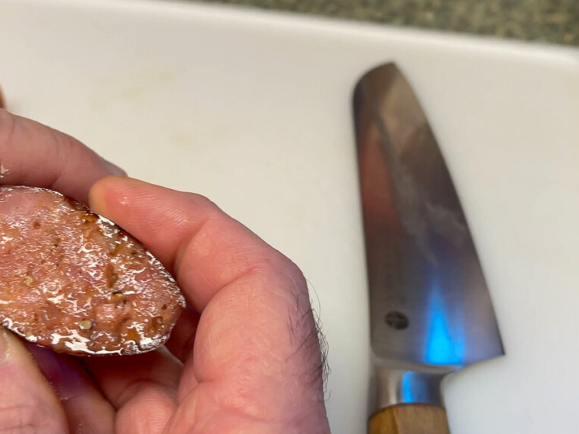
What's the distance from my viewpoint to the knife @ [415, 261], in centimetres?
39.5 cm

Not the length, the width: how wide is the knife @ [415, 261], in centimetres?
5.4 cm

